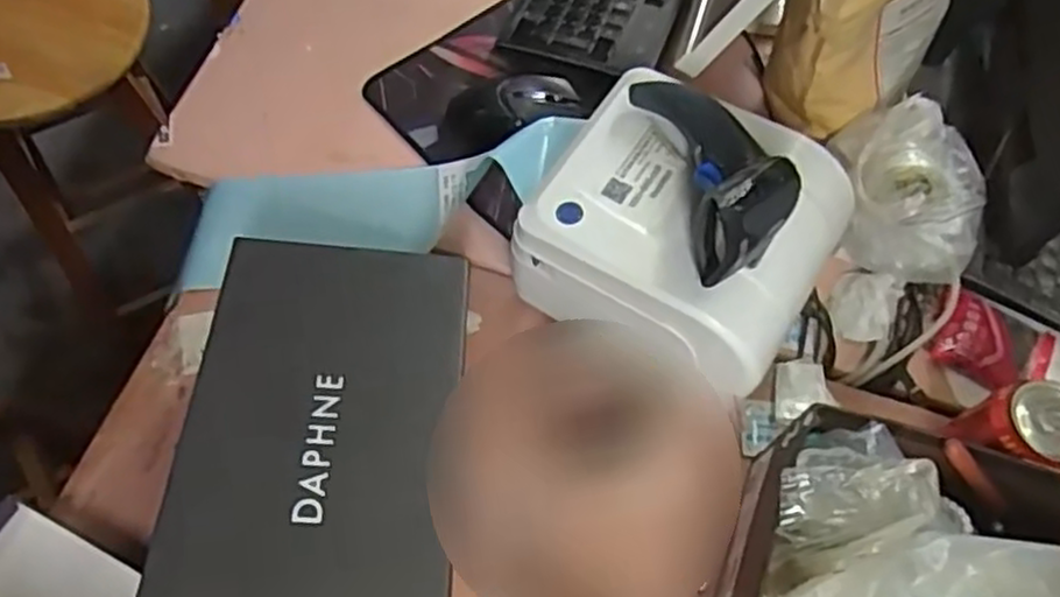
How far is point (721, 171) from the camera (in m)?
0.503
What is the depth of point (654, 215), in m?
0.527
